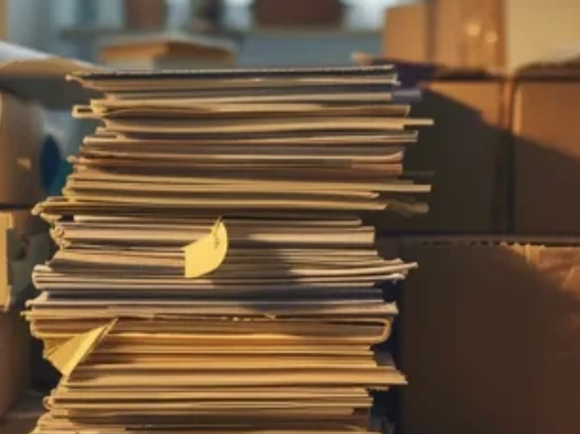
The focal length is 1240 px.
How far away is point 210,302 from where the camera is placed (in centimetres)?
134

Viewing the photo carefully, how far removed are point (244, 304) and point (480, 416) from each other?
30 cm

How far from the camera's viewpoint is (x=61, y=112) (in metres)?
2.31

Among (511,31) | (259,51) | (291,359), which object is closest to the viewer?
(291,359)

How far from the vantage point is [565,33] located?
80.7 inches

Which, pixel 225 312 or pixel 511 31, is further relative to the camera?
pixel 511 31

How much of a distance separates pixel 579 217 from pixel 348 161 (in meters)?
0.36

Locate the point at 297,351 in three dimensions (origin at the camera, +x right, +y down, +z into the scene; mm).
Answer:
(9, 144, 1332)

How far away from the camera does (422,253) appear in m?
1.39

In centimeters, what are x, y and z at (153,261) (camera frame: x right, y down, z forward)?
(-14, 5, 134)

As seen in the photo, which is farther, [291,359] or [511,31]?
[511,31]

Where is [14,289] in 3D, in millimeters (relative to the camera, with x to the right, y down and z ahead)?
(-321, 85, 1492)

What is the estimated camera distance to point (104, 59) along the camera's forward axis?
2.54 m

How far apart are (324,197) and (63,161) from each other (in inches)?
26.2

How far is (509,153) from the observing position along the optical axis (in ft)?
5.09

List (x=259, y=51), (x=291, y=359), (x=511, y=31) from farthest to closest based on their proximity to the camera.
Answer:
(x=259, y=51) → (x=511, y=31) → (x=291, y=359)

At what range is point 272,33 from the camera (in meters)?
2.76

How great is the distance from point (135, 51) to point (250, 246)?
118 centimetres

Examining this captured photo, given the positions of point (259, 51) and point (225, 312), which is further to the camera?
point (259, 51)

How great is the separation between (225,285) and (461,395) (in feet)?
0.97

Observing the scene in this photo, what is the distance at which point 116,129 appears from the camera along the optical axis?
137cm

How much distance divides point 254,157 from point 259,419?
28 centimetres

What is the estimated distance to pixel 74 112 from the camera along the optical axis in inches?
55.6
